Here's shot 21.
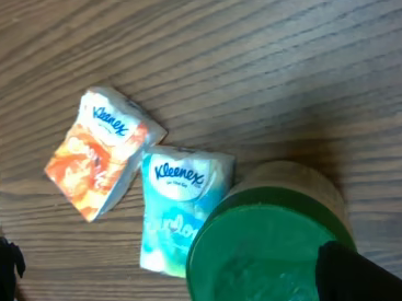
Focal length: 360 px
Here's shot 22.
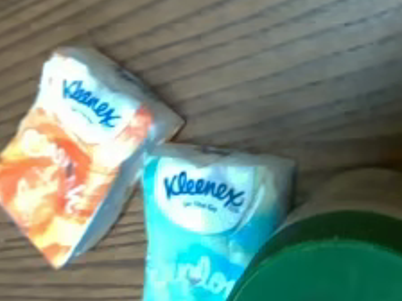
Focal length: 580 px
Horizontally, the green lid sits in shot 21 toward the right.
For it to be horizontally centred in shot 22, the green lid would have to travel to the left.
